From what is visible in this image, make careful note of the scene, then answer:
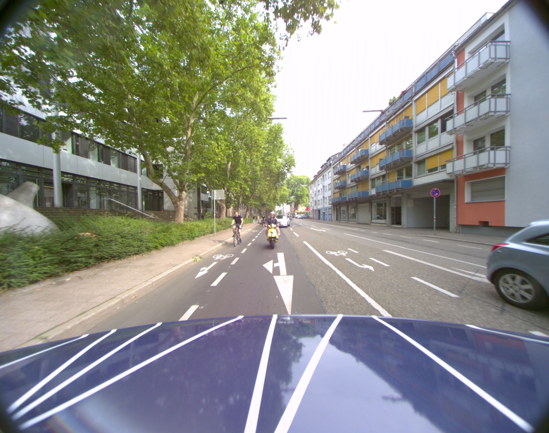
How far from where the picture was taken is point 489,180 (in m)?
11.4

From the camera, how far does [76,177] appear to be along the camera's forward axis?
1773cm

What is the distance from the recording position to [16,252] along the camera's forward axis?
12.1 feet

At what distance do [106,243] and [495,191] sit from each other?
1852cm

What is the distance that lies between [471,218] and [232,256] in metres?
14.9

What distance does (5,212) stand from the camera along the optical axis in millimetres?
4003

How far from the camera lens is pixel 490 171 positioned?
11.1 metres

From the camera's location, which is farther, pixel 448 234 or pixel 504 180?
pixel 448 234

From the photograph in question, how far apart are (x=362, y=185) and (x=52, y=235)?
29.6 meters

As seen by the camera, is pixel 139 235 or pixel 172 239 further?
pixel 172 239

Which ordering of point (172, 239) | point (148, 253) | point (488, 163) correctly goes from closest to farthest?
1. point (148, 253)
2. point (172, 239)
3. point (488, 163)

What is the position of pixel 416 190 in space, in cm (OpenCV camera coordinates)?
(1250, -249, 1709)

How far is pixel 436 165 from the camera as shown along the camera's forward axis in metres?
15.0

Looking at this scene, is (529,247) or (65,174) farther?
(65,174)

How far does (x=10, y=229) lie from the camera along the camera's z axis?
4058 millimetres

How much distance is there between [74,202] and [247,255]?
19.3 meters

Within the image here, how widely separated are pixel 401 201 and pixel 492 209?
1068cm

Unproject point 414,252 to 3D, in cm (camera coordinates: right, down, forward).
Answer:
(554, 134, 771)

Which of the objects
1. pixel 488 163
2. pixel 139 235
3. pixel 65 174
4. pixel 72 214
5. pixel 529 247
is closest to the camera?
pixel 529 247

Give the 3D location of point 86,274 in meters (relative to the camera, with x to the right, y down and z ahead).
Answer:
(-4.98, 1.47, 5.10)

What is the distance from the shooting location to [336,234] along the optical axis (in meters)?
14.5

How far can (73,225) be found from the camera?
631 cm

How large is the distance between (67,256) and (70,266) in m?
0.25
